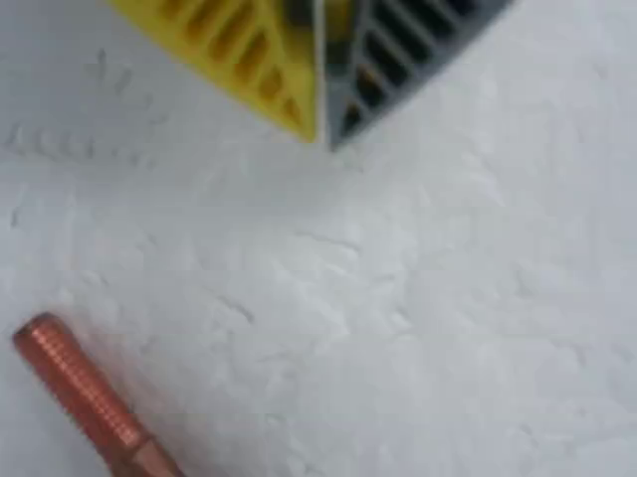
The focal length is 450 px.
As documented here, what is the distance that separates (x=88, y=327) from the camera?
140 mm

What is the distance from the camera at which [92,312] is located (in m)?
0.140

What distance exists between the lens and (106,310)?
14.1cm

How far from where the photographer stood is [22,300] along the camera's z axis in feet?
0.459

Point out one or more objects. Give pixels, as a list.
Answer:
- bolt [85,398]

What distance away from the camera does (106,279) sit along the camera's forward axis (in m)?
0.142

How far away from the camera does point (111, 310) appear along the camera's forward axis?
141 mm

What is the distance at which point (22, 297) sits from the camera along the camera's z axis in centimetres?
14.0
